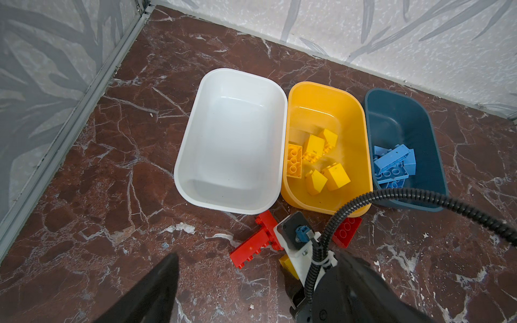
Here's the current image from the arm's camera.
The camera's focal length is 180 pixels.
Trimming the picture strip by strip from its top, does the red lego located at (x=347, y=229) survive longer than the yellow lego located at (x=334, y=173)?
=> yes
Which direction, left or right, would you tug the red lego located at (x=347, y=229) to get it nearer the middle of the image?
=> left
